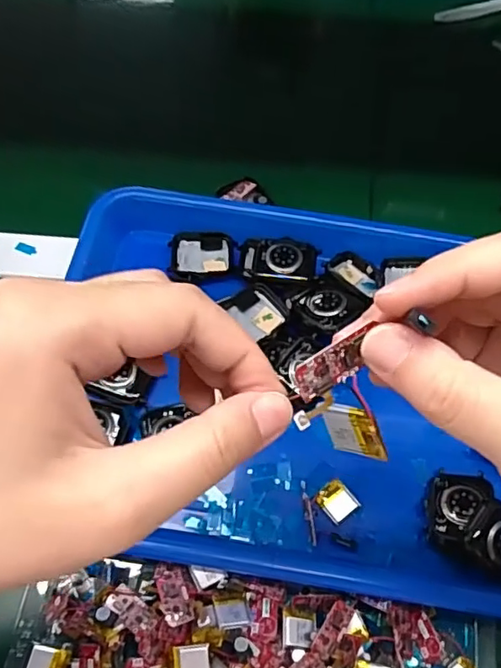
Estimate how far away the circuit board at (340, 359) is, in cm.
16.1
